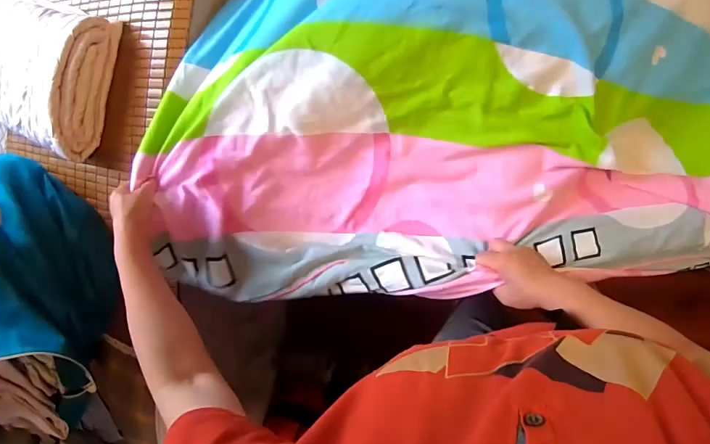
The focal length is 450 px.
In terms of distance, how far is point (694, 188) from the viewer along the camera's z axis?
596 mm

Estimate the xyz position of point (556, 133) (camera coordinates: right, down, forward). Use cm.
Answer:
(28.2, -12.2, 57.3)

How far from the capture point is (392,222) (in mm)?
643

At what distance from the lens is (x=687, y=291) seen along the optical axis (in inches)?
67.78

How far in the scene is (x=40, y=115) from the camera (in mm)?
613

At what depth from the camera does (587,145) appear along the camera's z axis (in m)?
0.573

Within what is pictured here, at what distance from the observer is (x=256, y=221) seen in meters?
0.644

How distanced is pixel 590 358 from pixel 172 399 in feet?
1.255

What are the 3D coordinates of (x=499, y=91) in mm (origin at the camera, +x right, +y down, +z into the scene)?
(196, -178, 571)

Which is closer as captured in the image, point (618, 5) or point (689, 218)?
point (618, 5)

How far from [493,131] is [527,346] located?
0.348 meters

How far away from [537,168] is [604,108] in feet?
0.454

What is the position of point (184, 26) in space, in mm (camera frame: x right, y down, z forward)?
(-281, -296, 621)

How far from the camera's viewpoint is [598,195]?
628 millimetres

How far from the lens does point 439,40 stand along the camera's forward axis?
0.550 metres

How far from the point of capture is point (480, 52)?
0.552 m

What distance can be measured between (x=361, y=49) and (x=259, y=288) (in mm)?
359

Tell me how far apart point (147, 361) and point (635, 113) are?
75.5cm

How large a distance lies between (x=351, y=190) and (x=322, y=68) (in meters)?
0.179

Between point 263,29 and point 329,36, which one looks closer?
point 329,36
